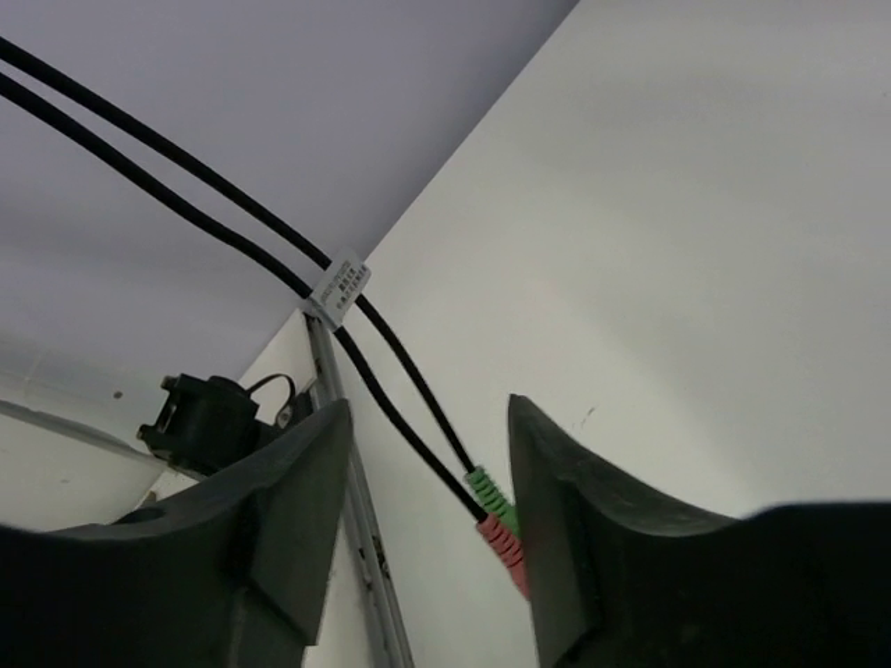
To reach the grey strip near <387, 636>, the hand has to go left.
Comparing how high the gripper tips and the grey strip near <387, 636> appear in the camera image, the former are higher.
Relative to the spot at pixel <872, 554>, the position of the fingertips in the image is higher.
